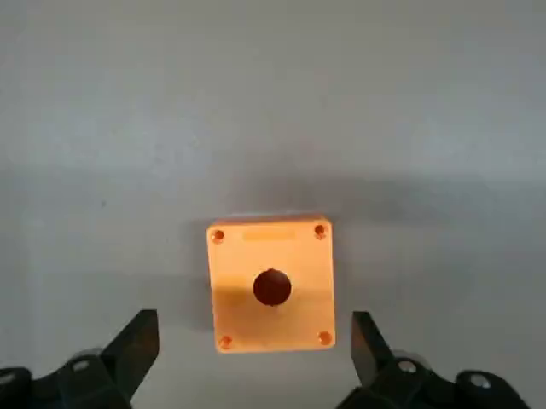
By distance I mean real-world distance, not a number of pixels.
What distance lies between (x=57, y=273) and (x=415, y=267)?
240 millimetres

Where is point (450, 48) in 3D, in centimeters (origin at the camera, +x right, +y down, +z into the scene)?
(11.0, -10.1, 20.6)

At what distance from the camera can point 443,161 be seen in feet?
0.699

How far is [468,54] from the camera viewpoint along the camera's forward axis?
20.6cm

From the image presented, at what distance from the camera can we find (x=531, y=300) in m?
0.223

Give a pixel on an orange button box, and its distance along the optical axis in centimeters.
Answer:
[271, 282], 20.3 centimeters

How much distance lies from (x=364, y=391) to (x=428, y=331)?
17.3 cm

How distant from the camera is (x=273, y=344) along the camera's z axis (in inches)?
7.68

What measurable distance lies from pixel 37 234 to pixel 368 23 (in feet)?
0.834

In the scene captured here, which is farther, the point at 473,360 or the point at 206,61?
the point at 473,360

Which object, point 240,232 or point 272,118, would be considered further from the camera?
point 272,118

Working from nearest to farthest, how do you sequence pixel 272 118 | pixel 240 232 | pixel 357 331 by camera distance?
pixel 357 331
pixel 240 232
pixel 272 118

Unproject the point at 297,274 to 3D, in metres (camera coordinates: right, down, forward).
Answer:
(0.013, 0.038, 0.191)

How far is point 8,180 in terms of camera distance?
0.702ft

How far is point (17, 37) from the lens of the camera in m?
0.205

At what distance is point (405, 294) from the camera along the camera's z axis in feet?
0.730

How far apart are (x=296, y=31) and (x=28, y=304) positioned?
25.2cm

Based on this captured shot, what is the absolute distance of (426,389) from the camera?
0.090 meters
